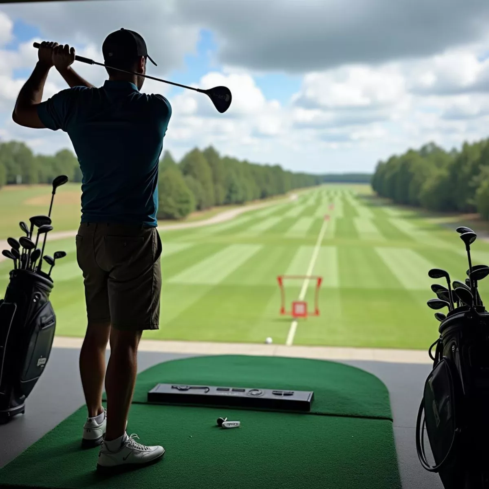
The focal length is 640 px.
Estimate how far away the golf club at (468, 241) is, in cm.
176.8
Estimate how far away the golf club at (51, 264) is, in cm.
245.9
